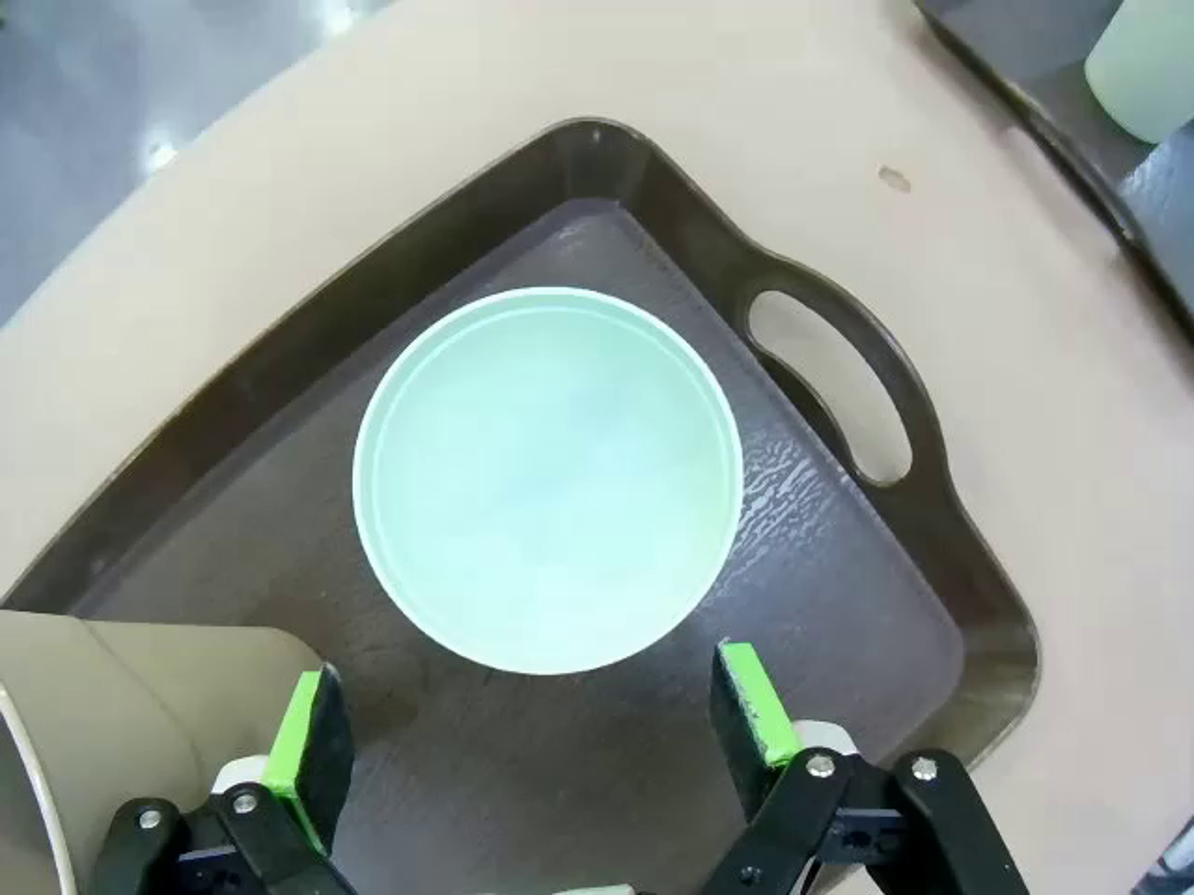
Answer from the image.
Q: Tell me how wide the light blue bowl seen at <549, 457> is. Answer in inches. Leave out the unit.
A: 4.5
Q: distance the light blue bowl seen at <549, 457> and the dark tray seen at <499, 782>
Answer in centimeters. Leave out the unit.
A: 12.1
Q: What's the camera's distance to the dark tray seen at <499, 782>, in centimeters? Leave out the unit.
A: 23.0
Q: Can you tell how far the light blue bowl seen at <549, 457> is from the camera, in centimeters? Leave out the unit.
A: 23.4
